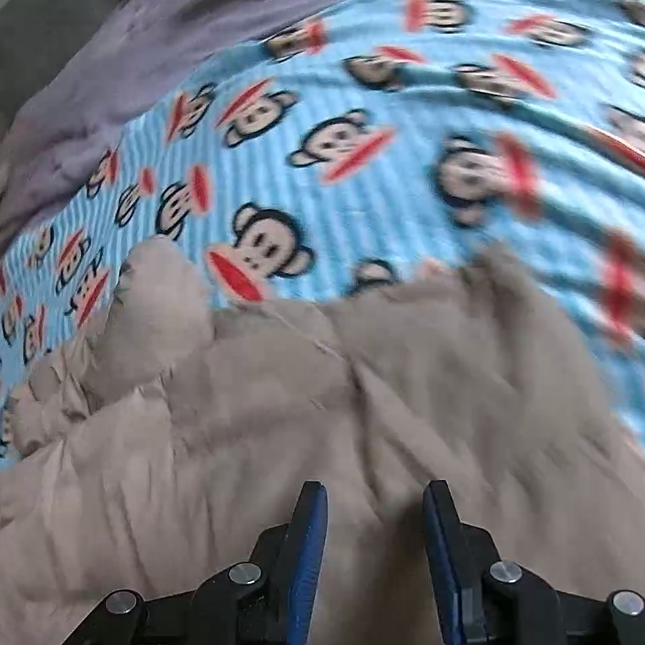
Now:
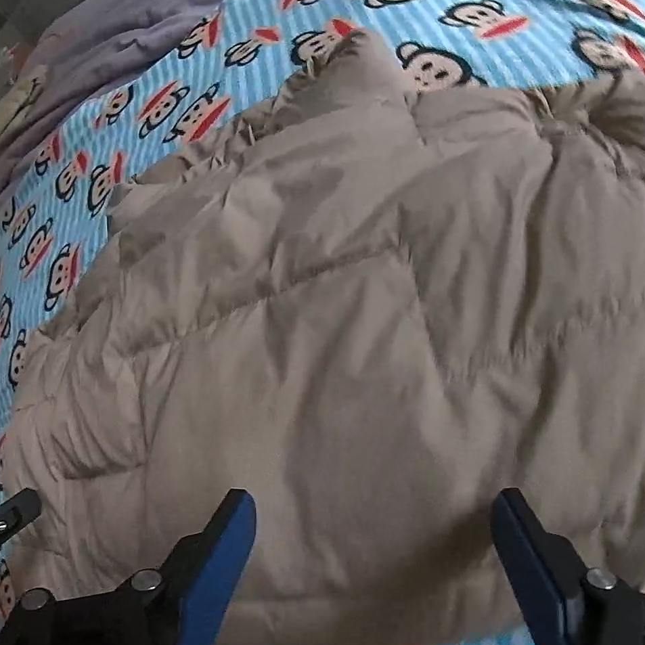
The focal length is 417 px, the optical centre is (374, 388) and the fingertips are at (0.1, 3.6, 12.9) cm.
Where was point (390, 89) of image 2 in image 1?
[162, 340]
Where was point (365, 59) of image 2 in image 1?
[129, 309]
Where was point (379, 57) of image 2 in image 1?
[152, 298]
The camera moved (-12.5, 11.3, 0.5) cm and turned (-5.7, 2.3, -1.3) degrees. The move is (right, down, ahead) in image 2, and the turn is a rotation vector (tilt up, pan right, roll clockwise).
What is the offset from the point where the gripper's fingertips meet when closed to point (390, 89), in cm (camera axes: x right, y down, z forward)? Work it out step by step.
In image 1: (162, 340)
Lens distortion: too large to triangulate
Depth by eye: about 18.4 cm
Right of the camera: about 0.8 cm
Down from the camera: about -16.3 cm
From the fingertips = (right, down, depth) - fingertips = (0.8, -16.3, 18.4) - (0.1, 3.6, 12.9) = (0.7, -19.9, 5.5) cm
Between the fingers? no
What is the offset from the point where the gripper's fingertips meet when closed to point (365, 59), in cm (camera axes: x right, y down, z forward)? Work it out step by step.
In image 1: (129, 309)
Lens distortion: too large to triangulate
Depth by eye: about 18.1 cm
Right of the camera: about -0.5 cm
Down from the camera: about -18.6 cm
From the fingertips = (right, down, depth) - fingertips = (-0.5, -18.6, 18.1) - (0.1, 3.6, 12.9) = (-0.6, -22.2, 5.2) cm
Between the fingers? no
